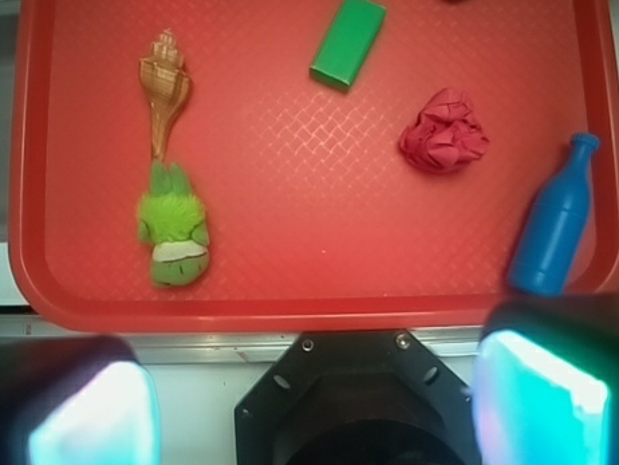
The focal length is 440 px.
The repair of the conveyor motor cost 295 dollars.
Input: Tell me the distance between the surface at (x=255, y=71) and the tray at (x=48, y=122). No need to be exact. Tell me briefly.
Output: Roughly 15 centimeters in a straight line.
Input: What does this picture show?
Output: It shows a view from above of a handful of small objects lying on a tray, with parts of a gripper at the bottom edge.
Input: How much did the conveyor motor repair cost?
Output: The repair cost 295 dollars.
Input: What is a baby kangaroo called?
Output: A joey
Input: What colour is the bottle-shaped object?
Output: Blue
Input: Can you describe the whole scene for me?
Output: Several small items are spread out on a textured tray, including a spiral seashell, a fuzzy toy figure, a small box-shaped block, a crumpled ball and a bottle-shaped object. Dark gripper parts with bright, glowing patches show along the bottom of the picture.
